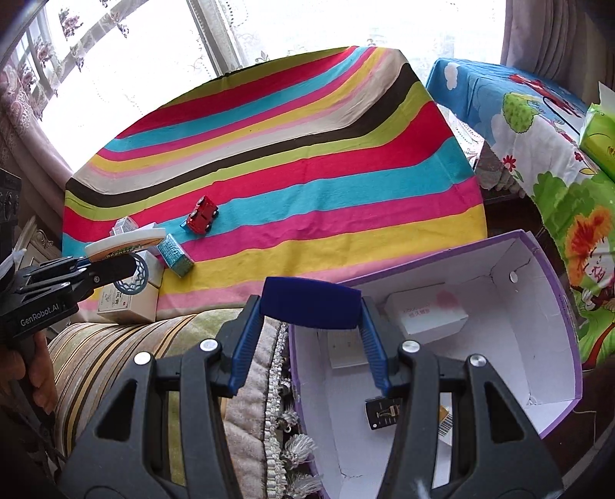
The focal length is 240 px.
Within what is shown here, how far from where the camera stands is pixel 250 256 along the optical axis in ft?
0.923

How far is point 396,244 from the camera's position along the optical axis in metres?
0.250

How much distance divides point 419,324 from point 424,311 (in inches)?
0.86

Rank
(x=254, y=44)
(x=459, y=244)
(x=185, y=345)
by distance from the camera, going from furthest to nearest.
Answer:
(x=254, y=44), (x=459, y=244), (x=185, y=345)

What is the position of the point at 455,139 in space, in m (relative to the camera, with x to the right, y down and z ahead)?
(0.204, -0.140, 0.270)

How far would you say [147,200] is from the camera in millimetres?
448

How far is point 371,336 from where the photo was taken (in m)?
0.087

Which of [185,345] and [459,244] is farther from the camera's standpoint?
[459,244]

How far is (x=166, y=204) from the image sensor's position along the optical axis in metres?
0.414

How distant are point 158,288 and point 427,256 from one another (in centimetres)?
34.9

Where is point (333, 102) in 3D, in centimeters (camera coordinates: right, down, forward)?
(4.7, -29.9, 45.8)

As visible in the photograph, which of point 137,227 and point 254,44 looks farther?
point 254,44

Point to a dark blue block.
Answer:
[310, 304]

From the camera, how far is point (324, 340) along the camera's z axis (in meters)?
0.297

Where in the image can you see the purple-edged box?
(538, 307)

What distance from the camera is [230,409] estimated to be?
126mm

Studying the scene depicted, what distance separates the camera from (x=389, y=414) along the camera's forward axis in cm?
19.5

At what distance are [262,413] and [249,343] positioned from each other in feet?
0.326

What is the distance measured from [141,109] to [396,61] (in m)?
0.741
